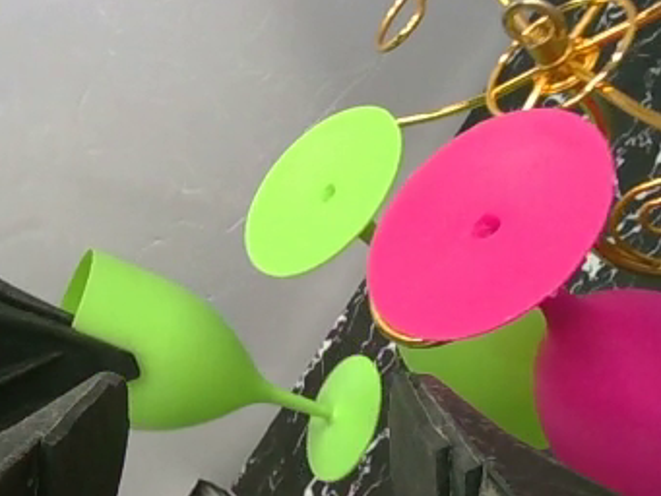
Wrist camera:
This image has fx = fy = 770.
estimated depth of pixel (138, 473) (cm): 77.3
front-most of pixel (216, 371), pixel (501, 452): pixel (501, 452)
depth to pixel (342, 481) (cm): 67.7
